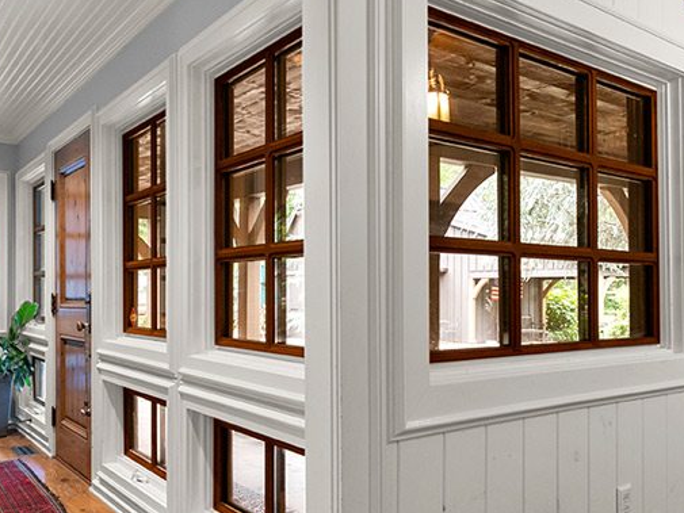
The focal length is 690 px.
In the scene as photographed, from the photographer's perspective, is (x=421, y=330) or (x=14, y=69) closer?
(x=421, y=330)

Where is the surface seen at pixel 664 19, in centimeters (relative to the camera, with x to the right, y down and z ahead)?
(124, -90, 261)

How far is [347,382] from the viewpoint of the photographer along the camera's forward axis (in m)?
1.72

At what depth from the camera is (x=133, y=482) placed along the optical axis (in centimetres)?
330

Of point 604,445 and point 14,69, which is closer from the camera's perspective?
point 604,445

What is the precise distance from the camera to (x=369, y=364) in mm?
1752

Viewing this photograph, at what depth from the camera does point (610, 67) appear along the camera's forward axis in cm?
257

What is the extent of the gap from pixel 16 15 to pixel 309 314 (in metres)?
2.45

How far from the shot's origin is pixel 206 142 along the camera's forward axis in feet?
9.34

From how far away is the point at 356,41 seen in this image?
69.6 inches

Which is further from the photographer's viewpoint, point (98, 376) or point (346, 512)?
point (98, 376)

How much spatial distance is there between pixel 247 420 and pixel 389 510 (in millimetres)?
754

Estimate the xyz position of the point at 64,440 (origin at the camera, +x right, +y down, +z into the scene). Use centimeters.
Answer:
(-170, 114, 433)

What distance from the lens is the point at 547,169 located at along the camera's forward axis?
2.42m

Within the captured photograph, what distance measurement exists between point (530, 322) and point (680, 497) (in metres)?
1.02

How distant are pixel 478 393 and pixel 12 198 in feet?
16.2

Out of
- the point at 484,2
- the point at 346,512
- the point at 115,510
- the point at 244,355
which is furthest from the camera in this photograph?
the point at 115,510

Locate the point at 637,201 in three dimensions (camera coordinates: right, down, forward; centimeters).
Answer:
(120, -22, 274)

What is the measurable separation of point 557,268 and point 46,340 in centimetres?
367

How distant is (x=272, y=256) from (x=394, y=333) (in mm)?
777

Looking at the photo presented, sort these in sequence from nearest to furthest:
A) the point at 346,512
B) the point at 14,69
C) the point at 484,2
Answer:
the point at 346,512
the point at 484,2
the point at 14,69

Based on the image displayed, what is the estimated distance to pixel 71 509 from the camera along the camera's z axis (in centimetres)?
347

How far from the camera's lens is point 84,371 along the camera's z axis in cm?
402
